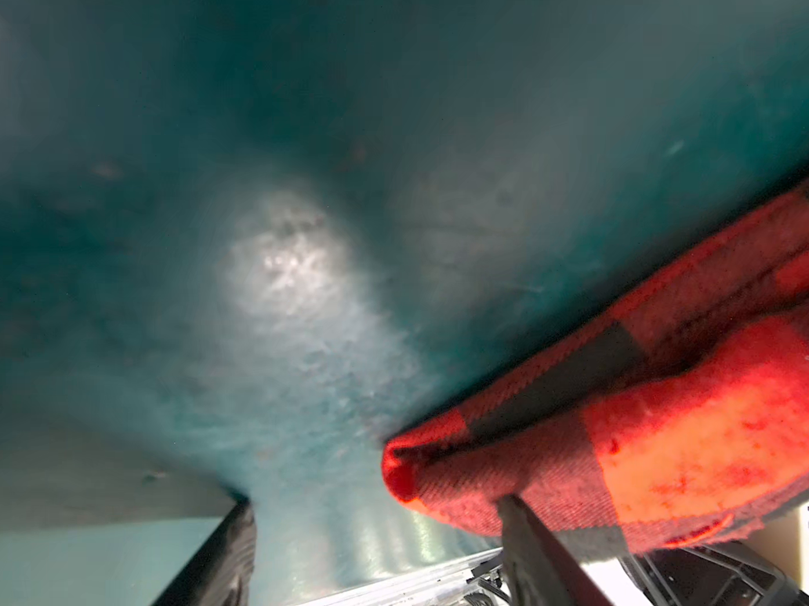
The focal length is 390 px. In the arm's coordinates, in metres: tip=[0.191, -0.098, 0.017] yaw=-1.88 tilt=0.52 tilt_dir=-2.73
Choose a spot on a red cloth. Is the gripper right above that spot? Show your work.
Red cloth: pixel (752, 377)
Spot straight below the gripper: (356, 475)
Gap right in the picture ≈ 0.065 m
Gap up in the picture ≈ 0.047 m
Picture right, in the arm's axes = (cos(yaw), sin(yaw)) = (cos(-1.88), sin(-1.88)) = (-0.304, -0.953)
Picture up, in the arm's axes = (-sin(yaw), cos(yaw)) = (0.953, -0.304)
Move = gap right × picture right + gap up × picture up = 0.065 × (-0.304, -0.953) + 0.047 × (0.953, -0.304) = (0.025, -0.076) m
Target = tip + move = (0.191, -0.098) + (0.025, -0.076) = (0.216, -0.174) m
Distance to move = √(0.025² + (-0.076)²) = 0.080 m
Lined up (within 0.02 m)? 0.080 ≥ 0.02, so no
